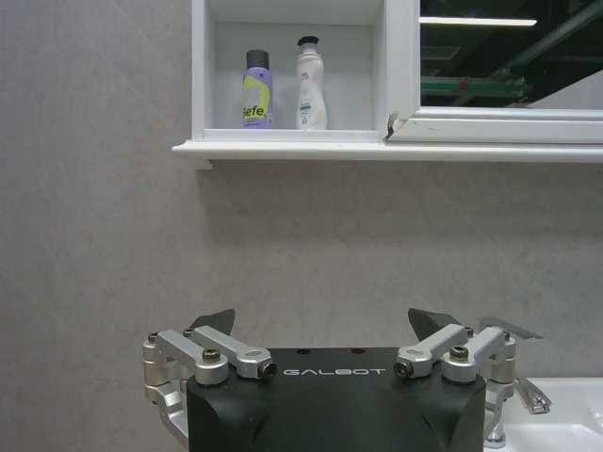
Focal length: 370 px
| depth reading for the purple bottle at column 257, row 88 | 535 millimeters |
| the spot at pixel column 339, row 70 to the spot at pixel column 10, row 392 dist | 778 millimeters |
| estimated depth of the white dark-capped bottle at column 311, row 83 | 548 millimeters |
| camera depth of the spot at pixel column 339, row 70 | 630 millimeters |
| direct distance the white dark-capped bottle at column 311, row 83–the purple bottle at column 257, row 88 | 81 millimeters |
